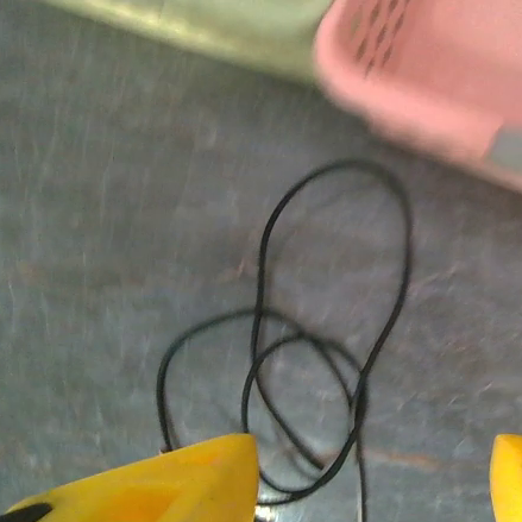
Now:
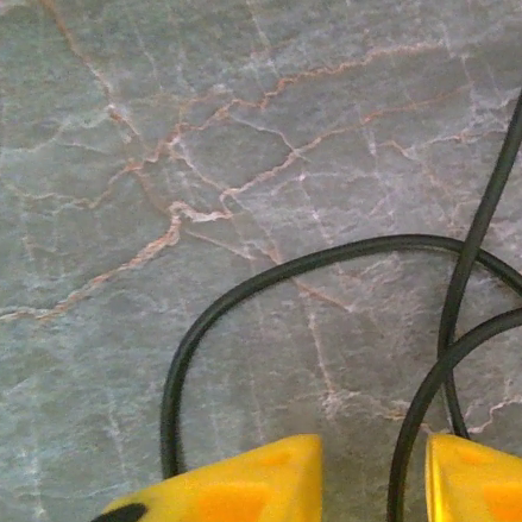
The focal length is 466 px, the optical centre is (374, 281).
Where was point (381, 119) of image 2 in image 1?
[339, 258]
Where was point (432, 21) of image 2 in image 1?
[374, 226]
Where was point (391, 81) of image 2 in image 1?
[349, 244]
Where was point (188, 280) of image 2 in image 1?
[238, 293]
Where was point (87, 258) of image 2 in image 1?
[199, 268]
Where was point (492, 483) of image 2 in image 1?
on the gripper
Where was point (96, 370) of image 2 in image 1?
[187, 316]
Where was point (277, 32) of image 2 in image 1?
[311, 205]
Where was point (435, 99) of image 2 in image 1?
[364, 259]
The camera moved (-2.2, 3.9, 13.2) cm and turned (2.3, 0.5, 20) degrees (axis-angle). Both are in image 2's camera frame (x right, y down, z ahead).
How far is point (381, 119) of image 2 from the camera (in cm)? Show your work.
Same point in image 1: (339, 258)
Lens distortion: small
Corrected for the turn = (339, 258) rotated by (-2.3, -0.5, -20) degrees = (332, 290)
Disparity in y = 290 - 119 = 171 px
Pixels from centre = 290 - 281 = 9 px
Depth = (focal length * move down - pixels from centre * move ahead) / disparity = (466 * 3.9 - 9 * 13.2) / 171 = (1817.4 - 118.8) / 171 = 1698.6 / 171 = 9.9 cm
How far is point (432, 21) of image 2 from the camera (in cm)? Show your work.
Same point in image 1: (374, 226)
Lens distortion: small
Corrected for the turn = (374, 226) rotated by (-2.3, -0.5, -20) degrees = (355, 249)
Disparity in y = 249 - 21 = 228 px
Pixels from centre = 249 - 281 = -32 px
Depth = (focal length * move down - pixels from centre * move ahead) / disparity = (466 * 3.9 - (-32) * 13.2) / 228 = (1817.4 - (-422.4)) / 228 = 2239.8 / 228 = 9.8 cm
